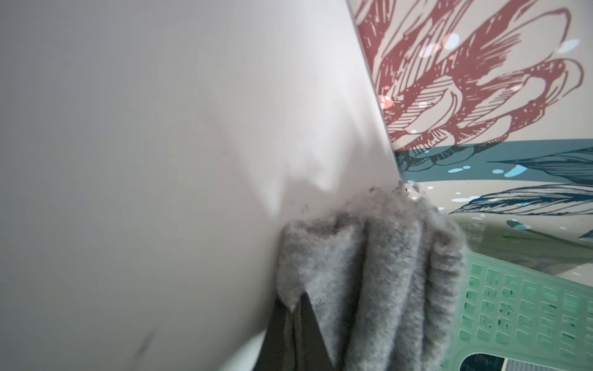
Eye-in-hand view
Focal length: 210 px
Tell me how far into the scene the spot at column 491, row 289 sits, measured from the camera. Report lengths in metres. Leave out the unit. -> 0.34
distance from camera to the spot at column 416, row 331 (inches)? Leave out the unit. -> 4
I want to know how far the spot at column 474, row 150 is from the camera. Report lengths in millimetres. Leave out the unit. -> 232
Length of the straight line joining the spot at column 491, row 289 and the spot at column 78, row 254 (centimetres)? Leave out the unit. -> 50
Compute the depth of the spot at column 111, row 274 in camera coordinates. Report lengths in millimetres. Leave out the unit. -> 46
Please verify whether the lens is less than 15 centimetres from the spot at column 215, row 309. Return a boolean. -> True
